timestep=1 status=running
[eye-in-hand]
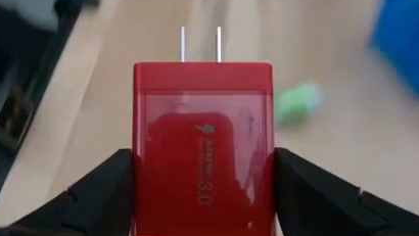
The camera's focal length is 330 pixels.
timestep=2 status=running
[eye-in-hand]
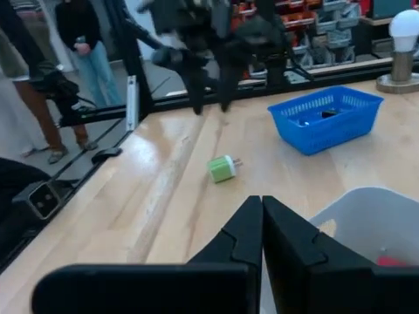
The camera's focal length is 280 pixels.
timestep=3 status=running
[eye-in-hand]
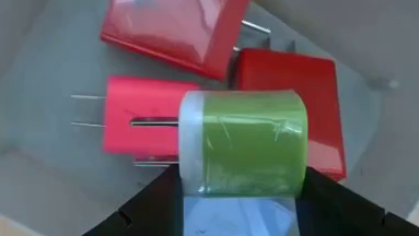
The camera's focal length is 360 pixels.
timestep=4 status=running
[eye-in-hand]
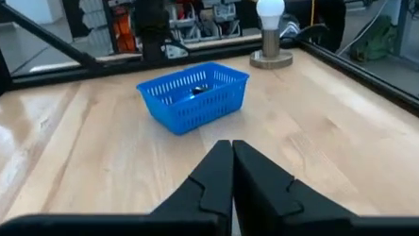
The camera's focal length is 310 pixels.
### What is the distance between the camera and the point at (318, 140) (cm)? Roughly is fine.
41 cm.

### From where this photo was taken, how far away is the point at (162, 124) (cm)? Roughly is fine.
48 cm.

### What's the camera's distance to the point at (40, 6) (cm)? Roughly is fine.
417 cm.

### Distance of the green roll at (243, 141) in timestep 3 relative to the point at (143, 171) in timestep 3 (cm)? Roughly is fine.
10 cm.

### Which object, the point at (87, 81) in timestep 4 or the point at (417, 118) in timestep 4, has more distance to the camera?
The point at (87, 81) in timestep 4.

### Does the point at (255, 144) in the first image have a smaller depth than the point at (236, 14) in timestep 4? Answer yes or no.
Yes.

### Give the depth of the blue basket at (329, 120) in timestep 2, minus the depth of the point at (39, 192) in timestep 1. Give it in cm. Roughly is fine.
12 cm.

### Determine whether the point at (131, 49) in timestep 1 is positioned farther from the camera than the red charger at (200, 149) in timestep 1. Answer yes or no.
Yes.

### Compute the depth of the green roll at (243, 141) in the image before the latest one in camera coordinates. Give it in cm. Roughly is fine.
10 cm.

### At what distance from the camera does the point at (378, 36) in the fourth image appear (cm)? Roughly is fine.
267 cm.

